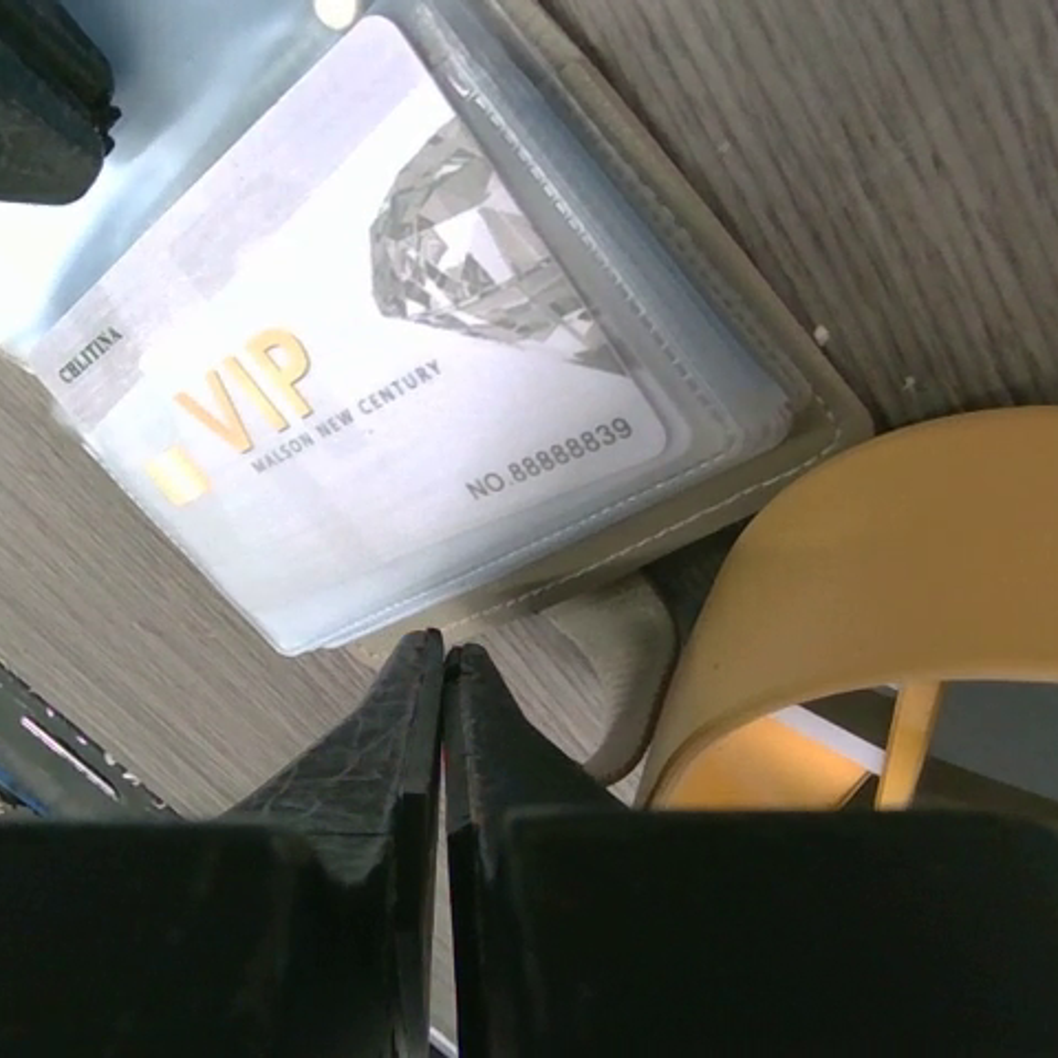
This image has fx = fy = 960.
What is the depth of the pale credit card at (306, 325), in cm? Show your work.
Real size: about 6.1 cm
Endpoints: (201, 179), (477, 561)
Apparent size = sqrt((477 - 201)^2 + (561 - 179)^2) = 471 px
Distance from the camera = focal length * real size / apparent size = 960 * 6.1 / 471 = 12.4 cm
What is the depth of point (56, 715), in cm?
26.5
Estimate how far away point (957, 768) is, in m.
0.137
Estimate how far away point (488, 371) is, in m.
0.114
